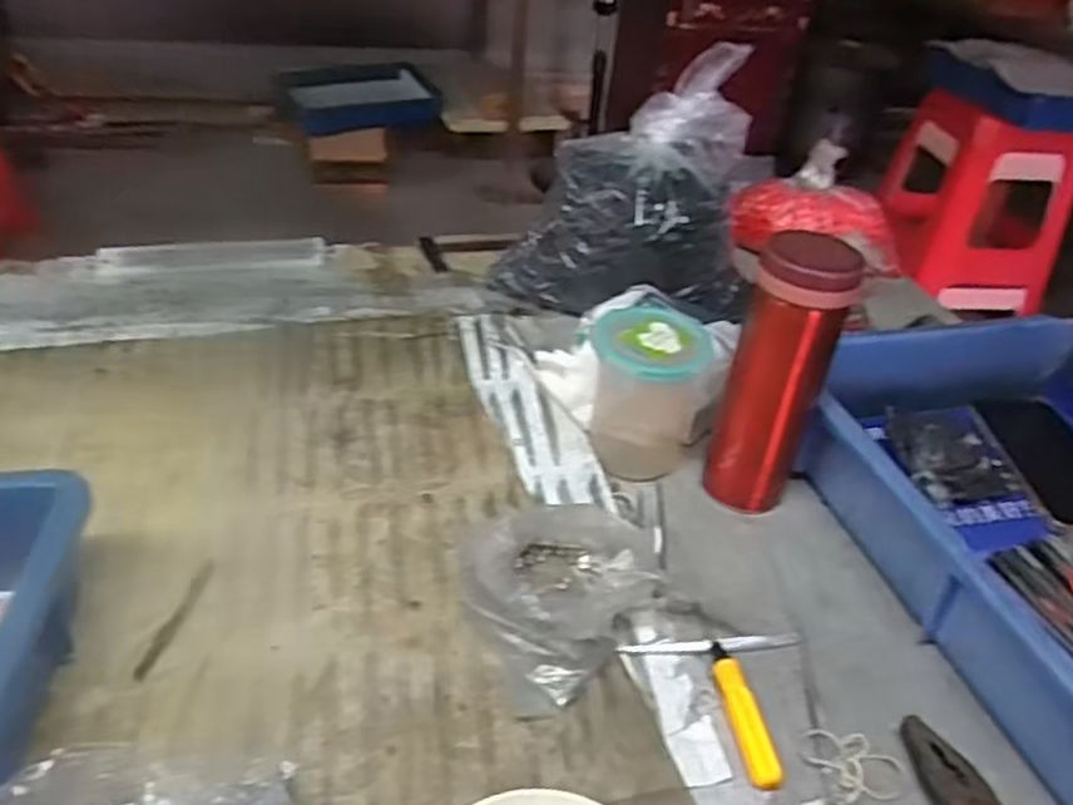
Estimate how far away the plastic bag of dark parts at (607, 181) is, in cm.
73.7
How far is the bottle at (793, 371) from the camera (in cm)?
55.9
